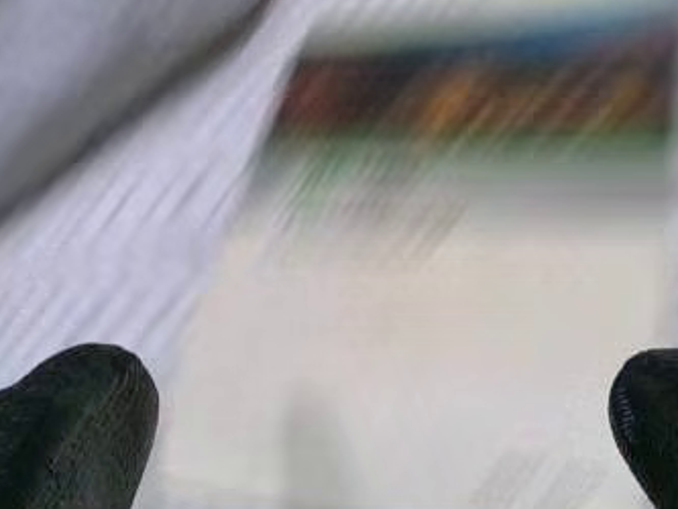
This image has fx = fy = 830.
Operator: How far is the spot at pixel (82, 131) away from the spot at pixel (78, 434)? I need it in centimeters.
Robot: About 37.9 cm, straight-line.
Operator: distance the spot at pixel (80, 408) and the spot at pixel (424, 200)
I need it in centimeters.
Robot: My estimate is 27.3 cm.
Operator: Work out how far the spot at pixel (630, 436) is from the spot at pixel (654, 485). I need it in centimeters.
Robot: 0.8 cm or so.
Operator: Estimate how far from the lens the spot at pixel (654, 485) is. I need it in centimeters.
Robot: It's roughly 9.7 cm from the lens.
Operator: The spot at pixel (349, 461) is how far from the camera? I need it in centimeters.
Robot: Maybe 29.2 cm.
